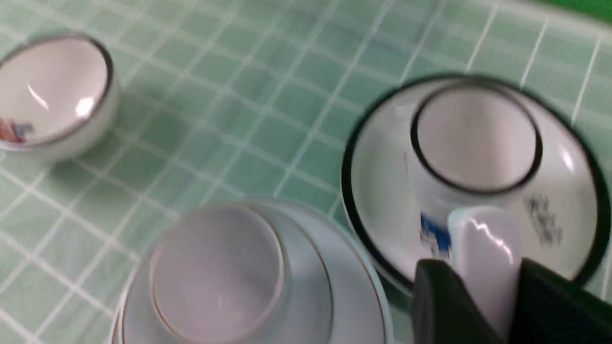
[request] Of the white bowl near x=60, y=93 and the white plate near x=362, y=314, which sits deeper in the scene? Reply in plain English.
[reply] Farther: the white bowl
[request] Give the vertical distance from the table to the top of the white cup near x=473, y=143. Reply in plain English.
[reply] Its top is 8.4 centimeters up.
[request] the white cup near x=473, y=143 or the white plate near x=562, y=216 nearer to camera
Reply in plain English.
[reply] The white cup sits closer.
